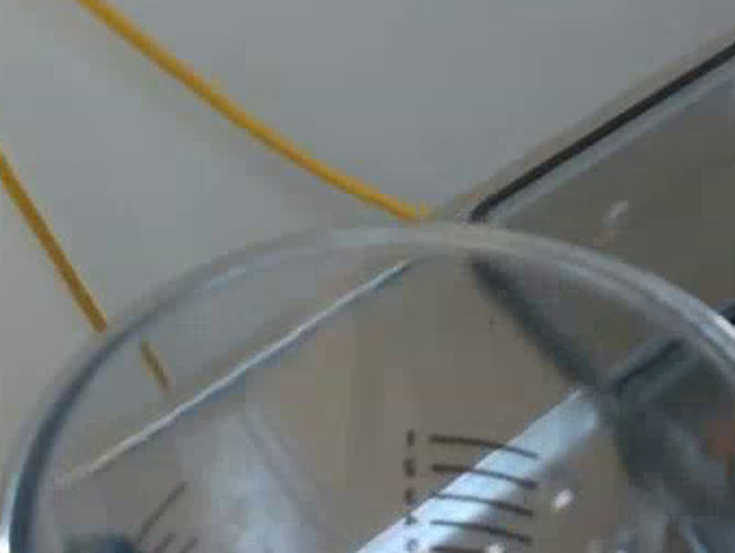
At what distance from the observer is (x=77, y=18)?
0.892 m

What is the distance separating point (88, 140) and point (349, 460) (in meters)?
0.853

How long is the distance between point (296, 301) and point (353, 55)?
36.51 inches

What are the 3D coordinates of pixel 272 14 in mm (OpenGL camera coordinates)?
(-68, 190, -965)

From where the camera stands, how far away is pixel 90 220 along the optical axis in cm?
96.7

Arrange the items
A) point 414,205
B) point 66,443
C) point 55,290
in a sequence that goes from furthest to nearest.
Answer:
point 414,205, point 55,290, point 66,443

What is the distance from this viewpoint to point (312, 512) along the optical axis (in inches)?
4.53

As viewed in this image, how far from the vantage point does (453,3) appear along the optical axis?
1.039 metres

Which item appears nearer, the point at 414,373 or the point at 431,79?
the point at 414,373

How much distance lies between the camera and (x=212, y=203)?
101.5cm

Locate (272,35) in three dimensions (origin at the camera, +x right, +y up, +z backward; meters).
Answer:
(-0.069, 0.176, -0.973)

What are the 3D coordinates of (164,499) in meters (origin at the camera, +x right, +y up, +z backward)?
(-0.016, -0.018, -0.104)

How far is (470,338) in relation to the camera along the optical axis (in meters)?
0.105

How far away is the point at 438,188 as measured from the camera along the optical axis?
3.715 ft

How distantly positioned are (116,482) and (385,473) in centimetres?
2.6

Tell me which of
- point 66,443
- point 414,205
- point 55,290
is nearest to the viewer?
point 66,443

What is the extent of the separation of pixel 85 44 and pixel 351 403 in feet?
2.727

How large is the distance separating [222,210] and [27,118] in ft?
0.577

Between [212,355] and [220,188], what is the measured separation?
0.917 m

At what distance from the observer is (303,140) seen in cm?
103.5

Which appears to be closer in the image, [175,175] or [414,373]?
[414,373]

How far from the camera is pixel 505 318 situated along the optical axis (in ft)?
0.338
